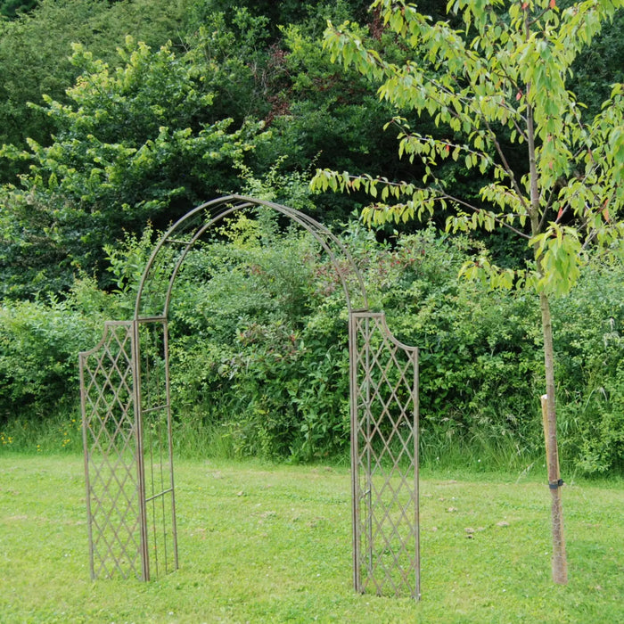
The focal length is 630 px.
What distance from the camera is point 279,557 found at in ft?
14.3

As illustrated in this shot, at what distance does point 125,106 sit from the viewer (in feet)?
36.4

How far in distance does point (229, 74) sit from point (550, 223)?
10.1 meters

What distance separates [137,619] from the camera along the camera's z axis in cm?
358

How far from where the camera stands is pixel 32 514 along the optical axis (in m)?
5.43

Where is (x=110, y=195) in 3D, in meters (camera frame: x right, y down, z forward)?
(-3.48, -2.00, 10.88)

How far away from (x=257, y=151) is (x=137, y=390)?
816 cm

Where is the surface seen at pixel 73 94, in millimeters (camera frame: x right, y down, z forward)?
(-4179, -3820, 11070)

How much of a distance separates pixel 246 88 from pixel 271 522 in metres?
9.43

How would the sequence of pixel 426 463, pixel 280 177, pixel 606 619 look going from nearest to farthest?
1. pixel 606 619
2. pixel 426 463
3. pixel 280 177

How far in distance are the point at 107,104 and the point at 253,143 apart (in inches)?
103

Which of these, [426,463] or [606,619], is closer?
[606,619]

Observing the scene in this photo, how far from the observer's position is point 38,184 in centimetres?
1115

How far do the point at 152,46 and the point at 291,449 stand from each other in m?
10.4

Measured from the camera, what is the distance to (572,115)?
359 cm

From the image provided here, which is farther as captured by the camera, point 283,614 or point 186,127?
point 186,127

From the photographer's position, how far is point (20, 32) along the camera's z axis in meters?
13.9

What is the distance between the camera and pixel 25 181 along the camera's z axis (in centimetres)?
1125

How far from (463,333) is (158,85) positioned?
7565 millimetres

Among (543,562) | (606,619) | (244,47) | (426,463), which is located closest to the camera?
(606,619)

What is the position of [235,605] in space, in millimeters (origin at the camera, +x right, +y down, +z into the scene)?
(-447, 1721, 3701)

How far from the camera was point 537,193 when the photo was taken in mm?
3713

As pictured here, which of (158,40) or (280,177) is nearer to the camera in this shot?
(280,177)
